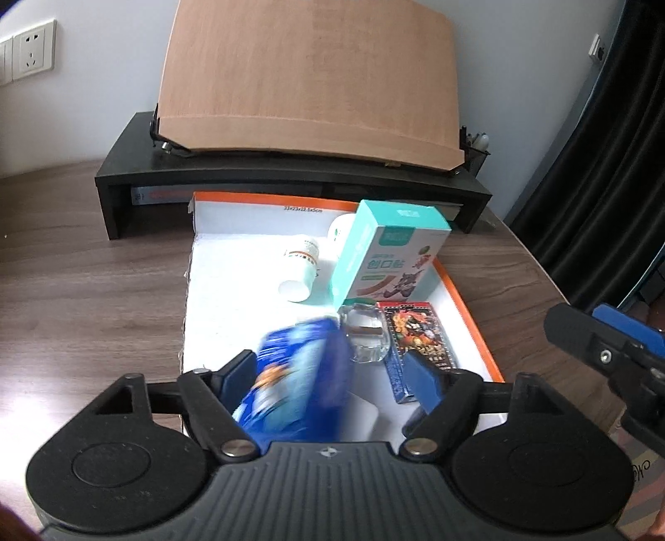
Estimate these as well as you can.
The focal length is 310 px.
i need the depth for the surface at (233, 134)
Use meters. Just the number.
0.262
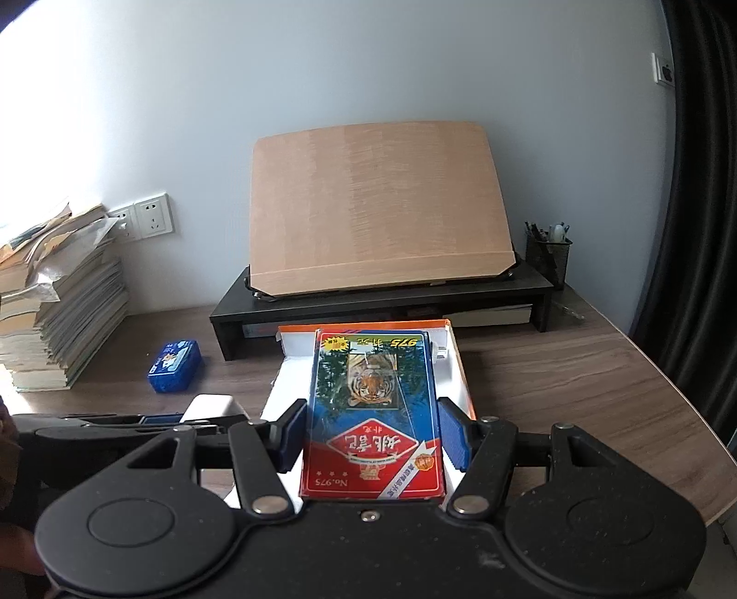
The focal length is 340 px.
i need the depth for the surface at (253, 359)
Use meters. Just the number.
0.478
